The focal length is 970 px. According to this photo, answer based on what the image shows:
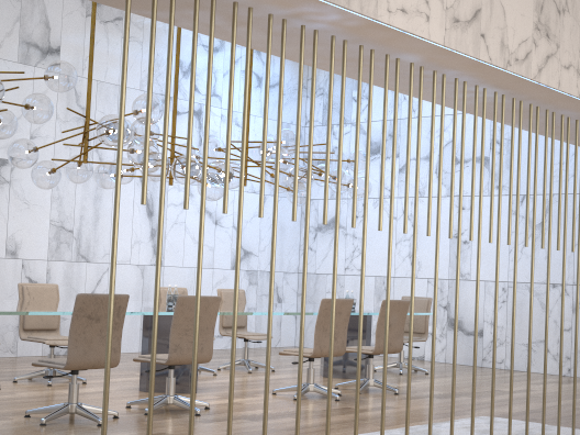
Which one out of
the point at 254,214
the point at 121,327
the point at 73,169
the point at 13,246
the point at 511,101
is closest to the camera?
the point at 511,101

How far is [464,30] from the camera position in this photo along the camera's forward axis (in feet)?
18.1

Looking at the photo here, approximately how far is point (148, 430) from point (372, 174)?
38.7 ft

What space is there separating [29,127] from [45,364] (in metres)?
5.84

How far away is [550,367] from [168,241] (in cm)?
575

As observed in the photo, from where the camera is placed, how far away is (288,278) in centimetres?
1637

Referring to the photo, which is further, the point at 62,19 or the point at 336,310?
the point at 62,19

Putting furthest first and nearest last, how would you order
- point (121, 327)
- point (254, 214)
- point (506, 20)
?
1. point (254, 214)
2. point (121, 327)
3. point (506, 20)

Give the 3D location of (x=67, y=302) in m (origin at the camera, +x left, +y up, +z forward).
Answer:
(2.17, -0.83, 9.54)

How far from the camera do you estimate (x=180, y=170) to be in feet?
29.9

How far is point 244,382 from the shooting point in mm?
10695

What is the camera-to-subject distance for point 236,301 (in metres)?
4.52

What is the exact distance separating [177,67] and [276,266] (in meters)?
6.76

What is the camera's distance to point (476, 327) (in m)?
6.12

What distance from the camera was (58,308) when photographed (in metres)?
8.23

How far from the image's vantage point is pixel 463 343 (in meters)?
14.3

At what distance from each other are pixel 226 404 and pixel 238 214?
15.2 ft

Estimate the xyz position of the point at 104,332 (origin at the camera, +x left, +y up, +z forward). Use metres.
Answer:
(1.42, -0.88, 7.51)

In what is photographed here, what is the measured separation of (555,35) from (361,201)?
31.1 ft

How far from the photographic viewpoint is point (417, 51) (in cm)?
552

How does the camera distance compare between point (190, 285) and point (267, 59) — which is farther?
point (190, 285)

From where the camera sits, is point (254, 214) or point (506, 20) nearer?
point (506, 20)

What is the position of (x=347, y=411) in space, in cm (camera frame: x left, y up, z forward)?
(-52, -175, 876)
